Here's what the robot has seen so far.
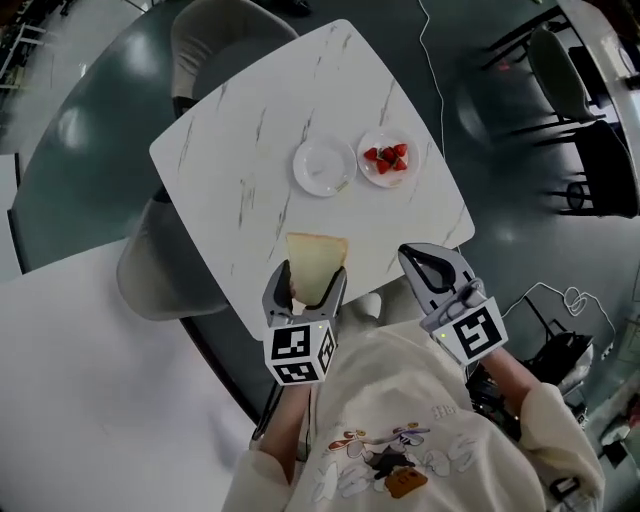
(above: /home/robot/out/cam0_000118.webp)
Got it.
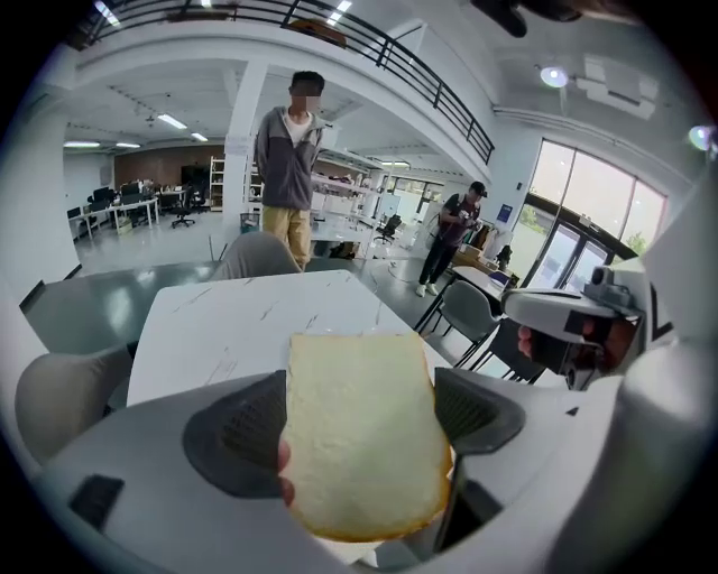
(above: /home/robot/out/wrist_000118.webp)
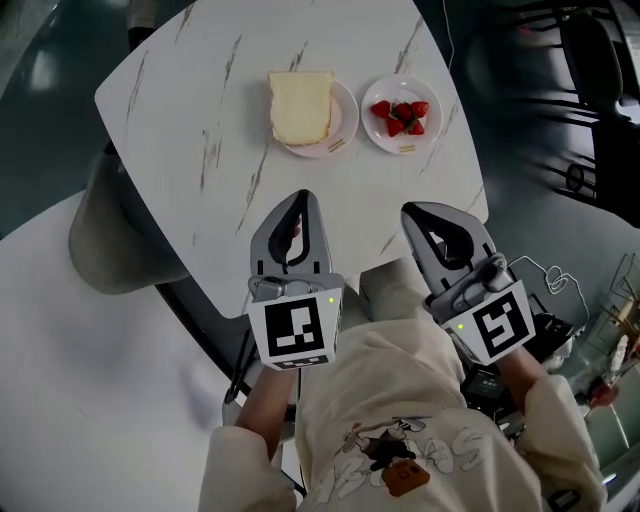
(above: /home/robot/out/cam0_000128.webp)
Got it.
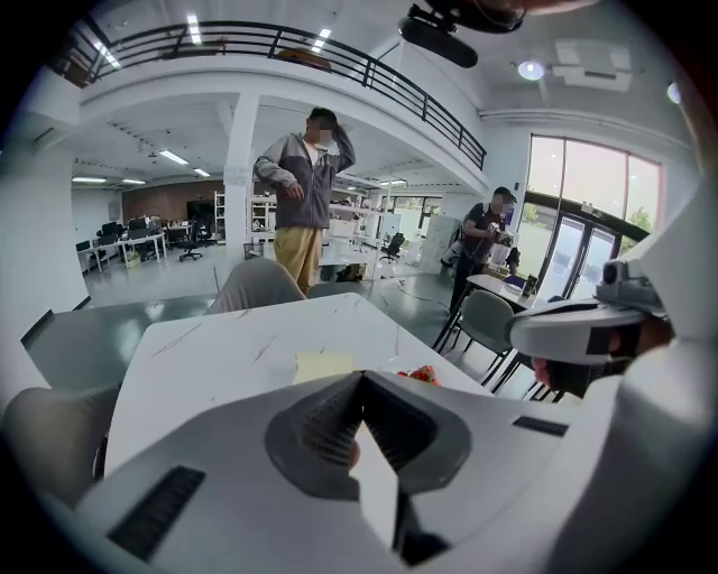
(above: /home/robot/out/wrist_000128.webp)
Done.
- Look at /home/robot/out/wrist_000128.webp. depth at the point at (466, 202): 395 centimeters
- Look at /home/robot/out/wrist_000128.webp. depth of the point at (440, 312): 227 centimeters
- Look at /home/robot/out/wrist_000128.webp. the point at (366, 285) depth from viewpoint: 280 centimeters
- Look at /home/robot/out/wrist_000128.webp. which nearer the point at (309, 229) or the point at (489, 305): the point at (489, 305)
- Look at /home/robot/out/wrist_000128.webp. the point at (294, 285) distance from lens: 74 centimeters
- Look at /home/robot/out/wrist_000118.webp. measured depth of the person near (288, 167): 91 centimeters
